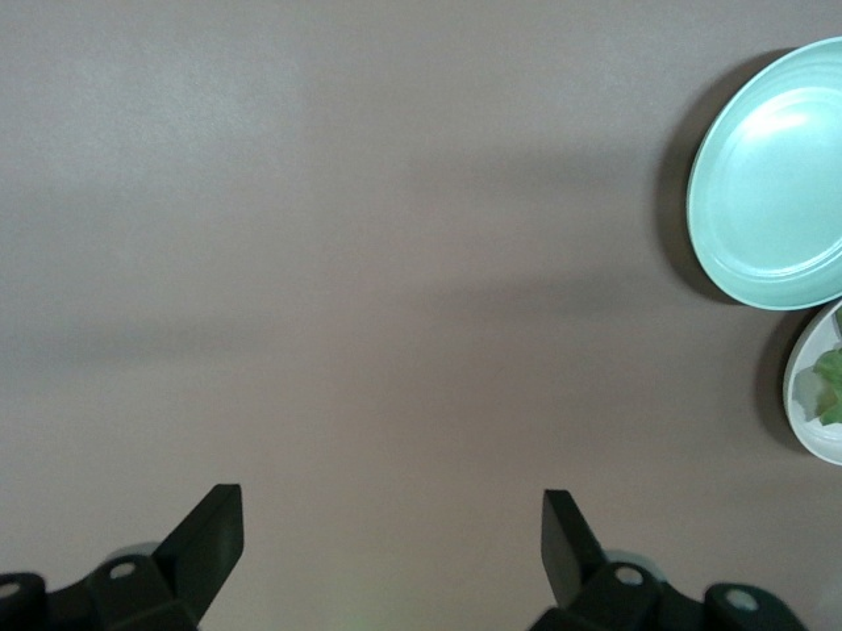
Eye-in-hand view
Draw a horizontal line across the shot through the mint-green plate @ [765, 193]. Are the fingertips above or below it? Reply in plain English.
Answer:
In the shot, the fingertips are below the mint-green plate @ [765, 193].
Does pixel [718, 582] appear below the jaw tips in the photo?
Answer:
Yes.
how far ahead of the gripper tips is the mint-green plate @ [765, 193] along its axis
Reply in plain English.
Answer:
Ignoring sideways offset, the mint-green plate @ [765, 193] is ahead of the fingertips along the approach axis by 9.8in.
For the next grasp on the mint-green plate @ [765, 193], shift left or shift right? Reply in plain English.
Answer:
To center on the mint-green plate @ [765, 193], the arm must translate right.
